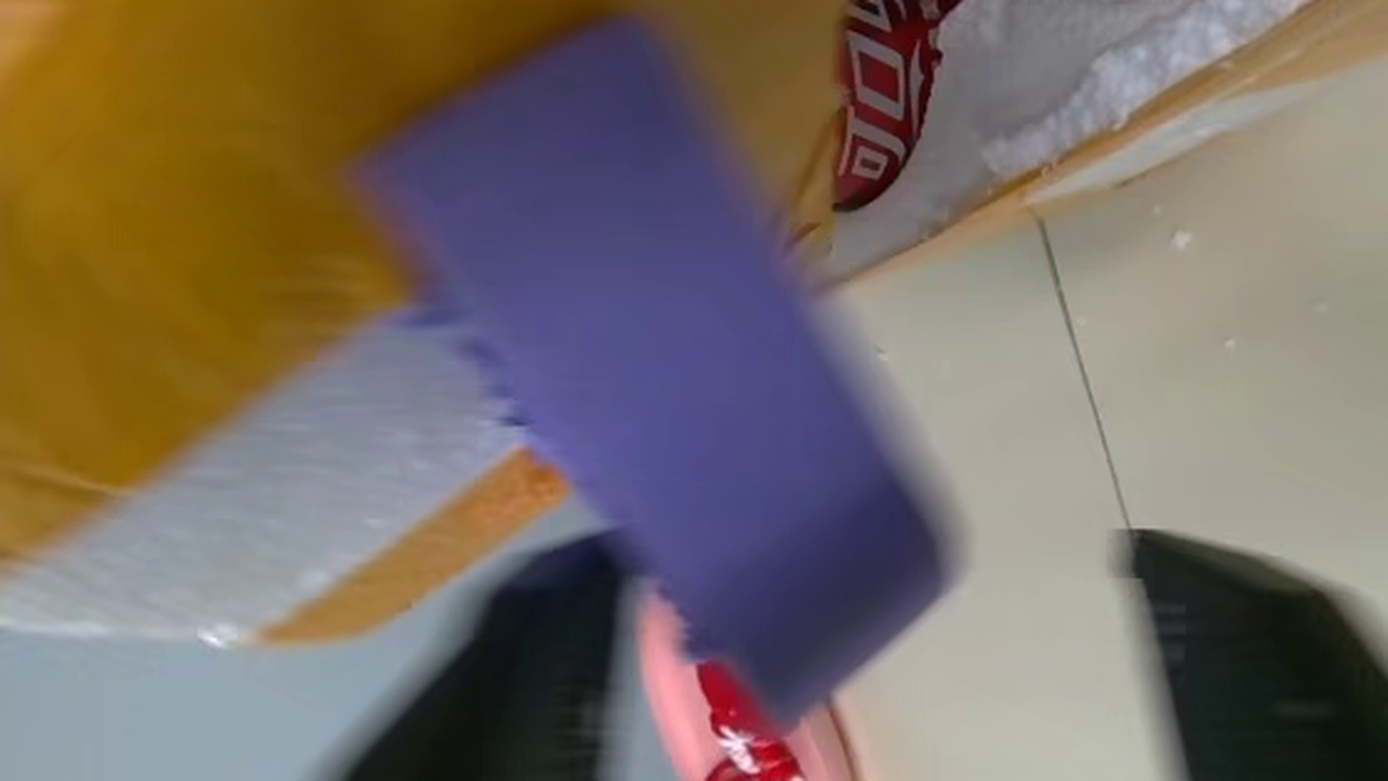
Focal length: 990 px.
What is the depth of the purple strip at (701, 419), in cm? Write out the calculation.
Actual size ~ 5.2 cm
Edges: (495, 82), (854, 668)
Size in pixels = sqrt((854 - 495)**2 + (668 - 82)**2) = 687 px
Distance = focal length * actual size / size in pixels = 990 * 5.2 / 687 = 7.5 cm
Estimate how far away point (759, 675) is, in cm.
8.0
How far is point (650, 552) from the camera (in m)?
0.075
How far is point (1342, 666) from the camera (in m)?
0.074
